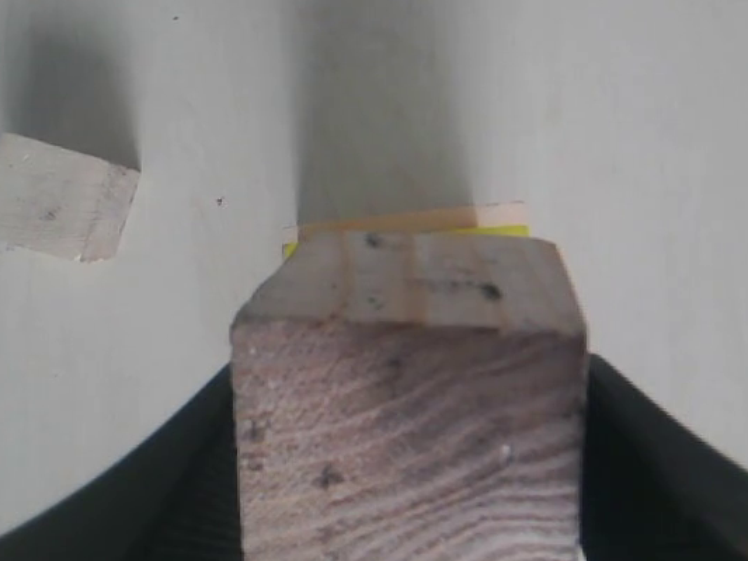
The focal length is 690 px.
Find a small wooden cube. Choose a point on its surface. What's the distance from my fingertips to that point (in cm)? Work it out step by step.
Where the fingertips would meet: pixel (415, 408), depth ≈ 12.0 cm
Small wooden cube: pixel (58, 201), depth ≈ 25.6 cm
Forward = object depth - fingertip depth = 25.6 - 12.0 = 13.6 cm
Right of the fingertips ≈ -12.9 cm
Down from the fingertips ≈ -3.8 cm
Straight-line distance = √(forward² + right² + down²) = √(13.6² + (-12.9)² + (-3.8)²) = 19.1 cm
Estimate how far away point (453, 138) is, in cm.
31.3
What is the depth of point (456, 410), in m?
0.087
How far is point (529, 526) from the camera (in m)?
0.069
